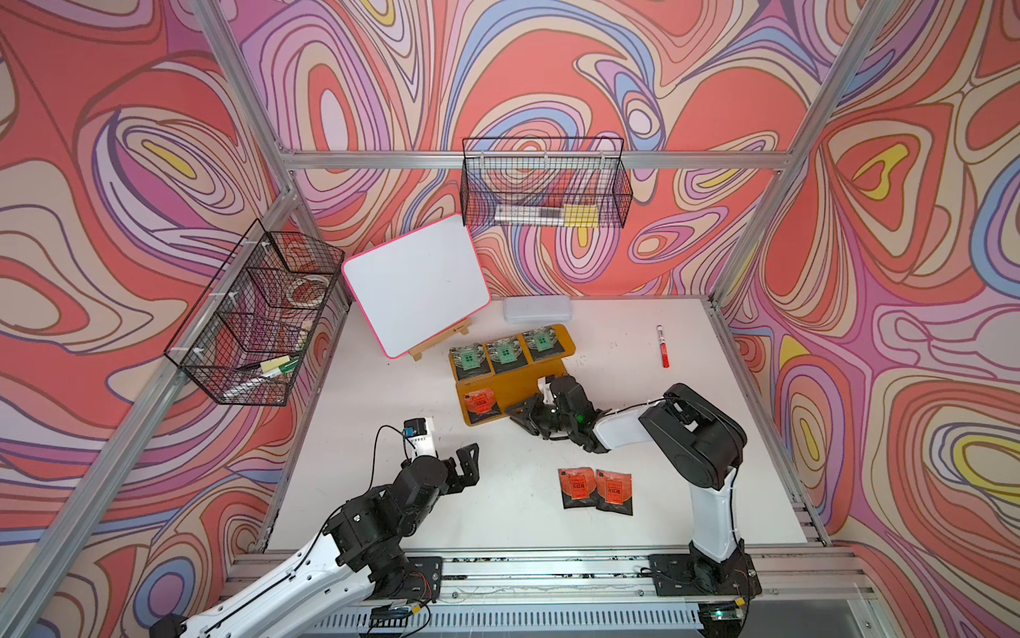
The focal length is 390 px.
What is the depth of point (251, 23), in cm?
72.2
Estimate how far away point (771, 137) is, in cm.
89.1
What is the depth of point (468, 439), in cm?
93.9
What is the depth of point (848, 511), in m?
0.787
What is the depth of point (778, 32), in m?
0.747
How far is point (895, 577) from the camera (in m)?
0.691
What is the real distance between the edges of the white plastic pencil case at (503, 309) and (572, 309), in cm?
21.1
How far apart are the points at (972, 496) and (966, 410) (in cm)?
12.5
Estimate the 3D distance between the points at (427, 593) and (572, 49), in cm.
108.5
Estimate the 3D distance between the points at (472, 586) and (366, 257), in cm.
73.0
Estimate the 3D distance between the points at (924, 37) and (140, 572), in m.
1.482
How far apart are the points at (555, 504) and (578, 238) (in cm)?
70.1
